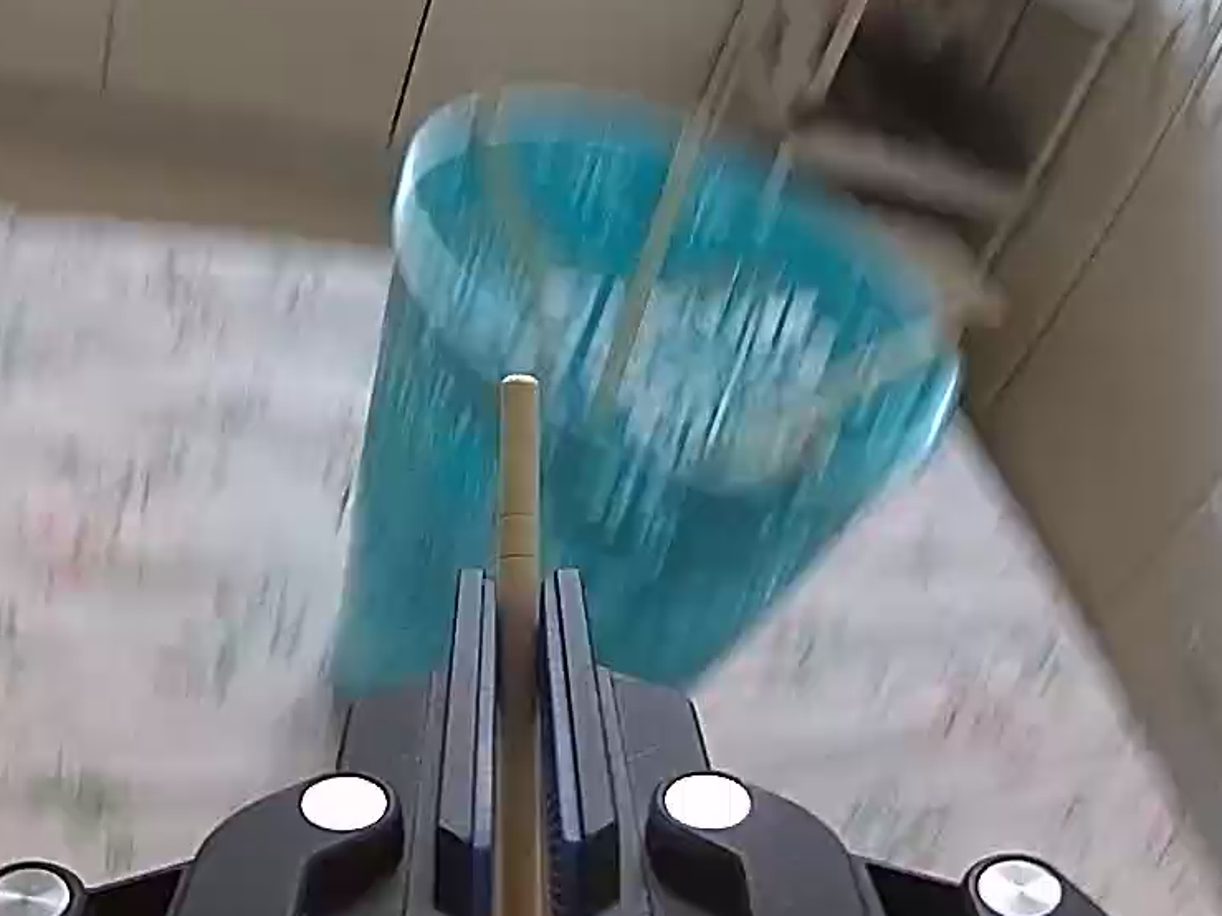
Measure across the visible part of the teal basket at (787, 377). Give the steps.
True size ≈ 11.8 cm
Edge pixels: (375, 381), (924, 458)
Apparent size = √((924 − 375)² + (458 − 381)²) = 554 px
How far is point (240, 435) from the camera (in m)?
0.36
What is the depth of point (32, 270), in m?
0.39
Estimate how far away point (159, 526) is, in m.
0.32
